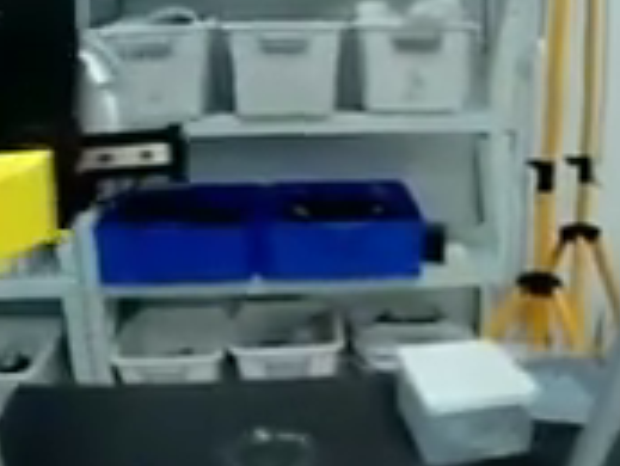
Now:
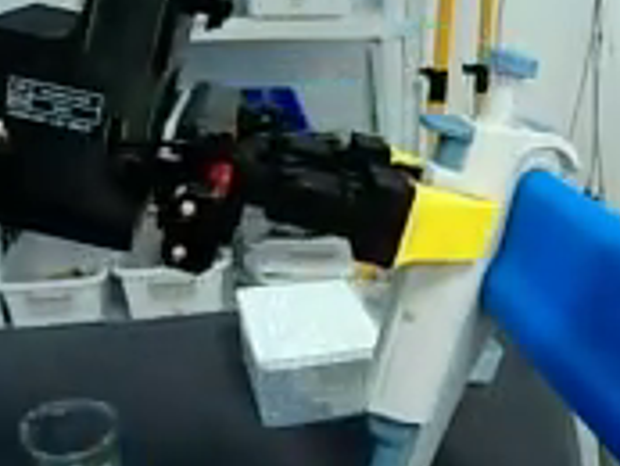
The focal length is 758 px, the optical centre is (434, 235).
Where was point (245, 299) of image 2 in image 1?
[407, 356]
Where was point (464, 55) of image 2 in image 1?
[568, 147]
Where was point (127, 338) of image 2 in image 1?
[289, 393]
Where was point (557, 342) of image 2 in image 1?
out of view
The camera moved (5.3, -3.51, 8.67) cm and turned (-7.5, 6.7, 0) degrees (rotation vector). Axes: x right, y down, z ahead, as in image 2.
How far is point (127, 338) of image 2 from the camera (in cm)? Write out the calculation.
In image 1: (289, 393)
Lens distortion: too large to triangulate
Estimated depth ≈ 69.8 cm
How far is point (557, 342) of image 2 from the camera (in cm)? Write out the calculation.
In image 1: out of view, so can't triangulate
Estimated depth ≈ 29.1 cm
